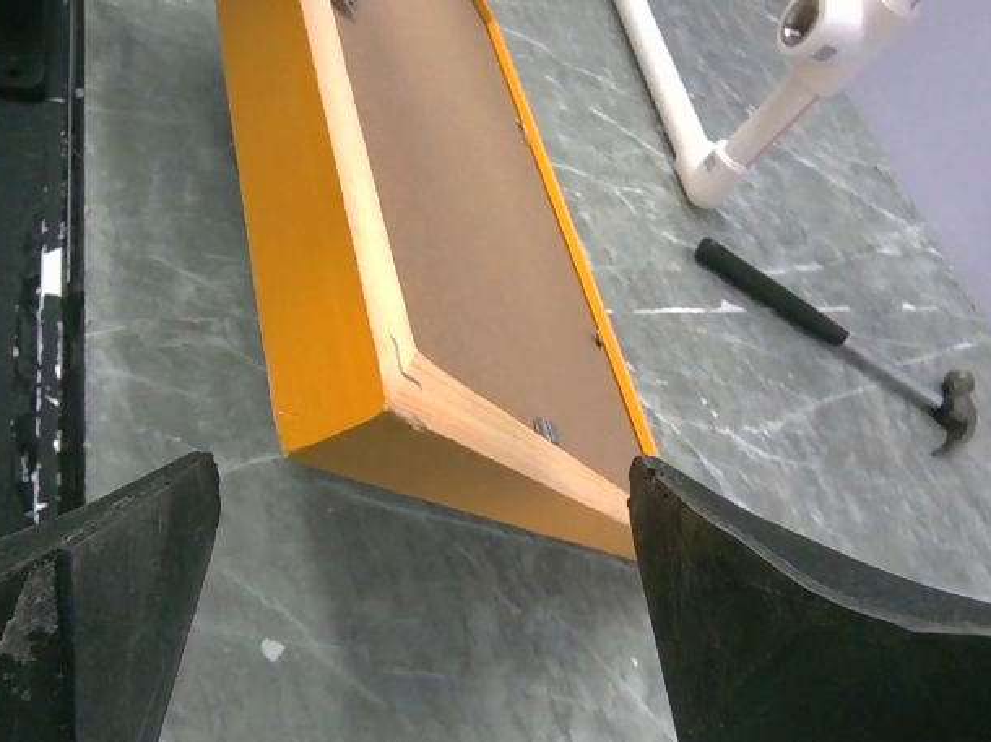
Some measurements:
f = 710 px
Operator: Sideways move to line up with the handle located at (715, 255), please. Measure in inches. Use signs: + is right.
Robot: 7.9
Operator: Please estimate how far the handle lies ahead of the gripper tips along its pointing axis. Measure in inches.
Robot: 12.7
